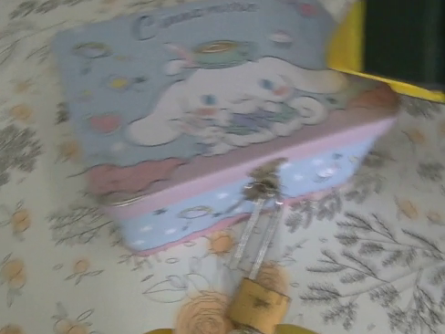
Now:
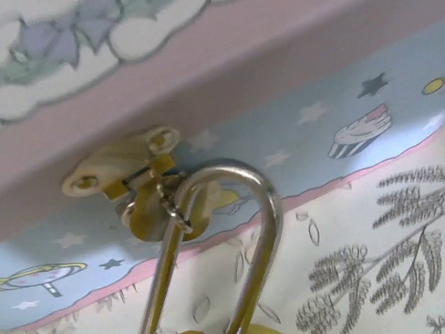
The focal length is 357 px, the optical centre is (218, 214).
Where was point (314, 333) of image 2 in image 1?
[292, 227]
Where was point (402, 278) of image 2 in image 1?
[327, 207]
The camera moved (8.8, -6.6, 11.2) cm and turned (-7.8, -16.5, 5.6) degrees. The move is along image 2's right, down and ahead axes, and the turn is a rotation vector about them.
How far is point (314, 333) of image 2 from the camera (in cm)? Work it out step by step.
Match in image 1: (292, 227)
Lens distortion: small
Corrected for the turn = (292, 227) rotated by (7.8, 16.5, -5.6) degrees = (409, 163)
Shift in y = 163 - 333 = -170 px
Pixels from centre = 163 - 214 = -51 px
Depth = (focal length · move down - pixels from centre · move ahead) / shift = (357 · (-6.6) - (-51) · 11.2) / (-170) = (-2356.2 - (-571.2)) / (-170) = -1785 / (-170) = 10.5 cm
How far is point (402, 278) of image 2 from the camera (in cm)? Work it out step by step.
Match in image 1: (327, 207)
Lens distortion: small
Corrected for the turn = (327, 207) rotated by (7.8, 16.5, -5.6) degrees = (453, 135)
Shift in y = 135 - 278 = -143 px
Pixels from centre = 135 - 214 = -79 px
Depth = (focal length · move down - pixels from centre · move ahead) / shift = (357 · (-6.6) - (-79) · 11.2) / (-143) = (-2356.2 - (-884.8)) / (-143) = -1471.4 / (-143) = 10.3 cm
